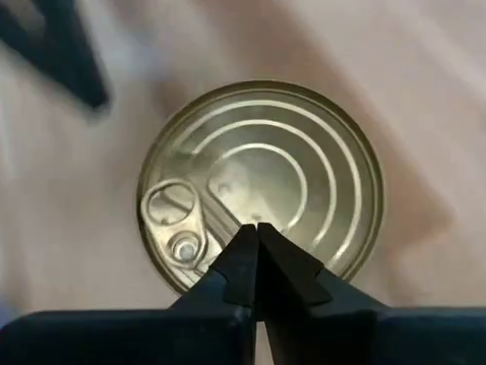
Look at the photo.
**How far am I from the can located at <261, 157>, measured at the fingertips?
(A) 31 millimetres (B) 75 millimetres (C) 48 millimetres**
A

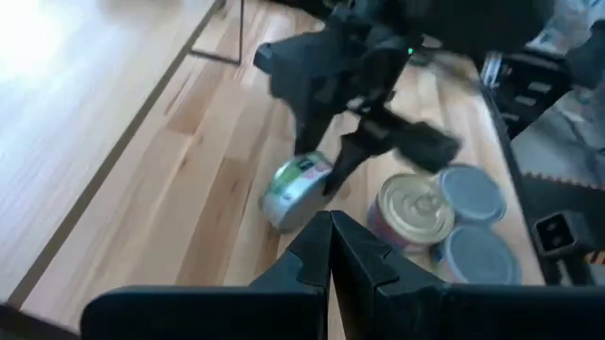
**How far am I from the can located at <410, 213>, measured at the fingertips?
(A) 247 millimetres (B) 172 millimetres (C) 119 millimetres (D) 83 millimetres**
A

